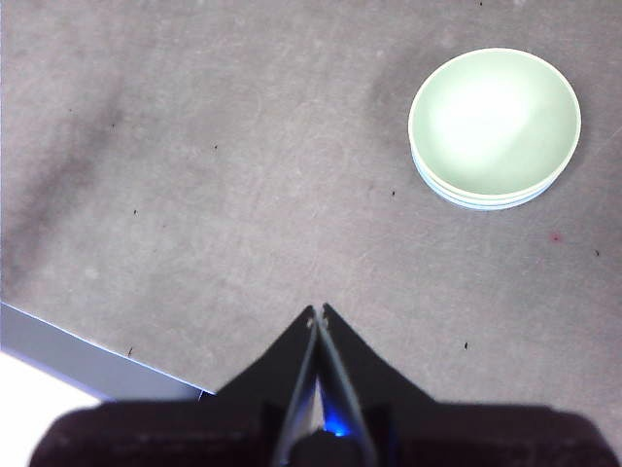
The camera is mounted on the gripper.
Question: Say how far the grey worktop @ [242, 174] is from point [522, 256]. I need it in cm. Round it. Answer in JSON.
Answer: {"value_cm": 30}

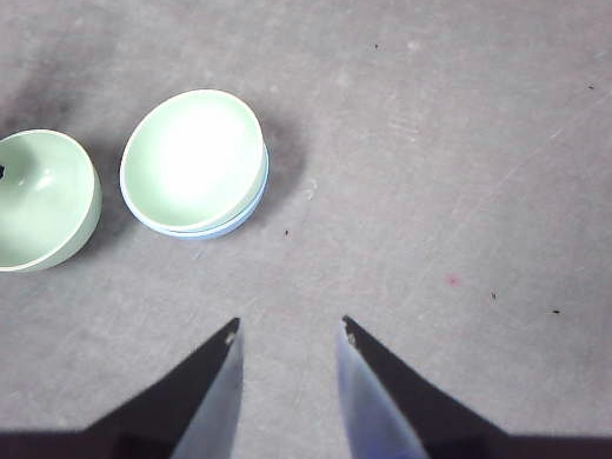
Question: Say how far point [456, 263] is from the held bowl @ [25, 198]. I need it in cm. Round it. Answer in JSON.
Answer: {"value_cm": 43}

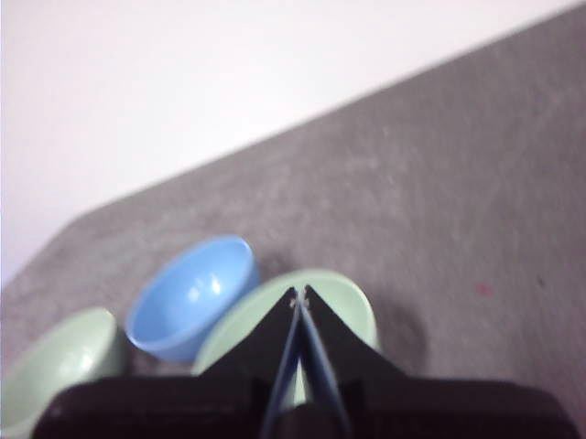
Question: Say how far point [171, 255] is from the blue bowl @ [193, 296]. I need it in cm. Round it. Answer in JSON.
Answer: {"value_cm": 17}

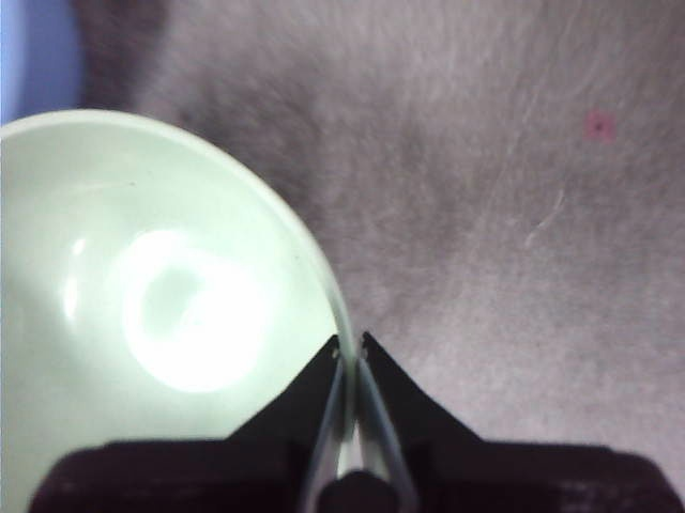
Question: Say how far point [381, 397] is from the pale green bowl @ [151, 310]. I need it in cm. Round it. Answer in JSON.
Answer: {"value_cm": 11}

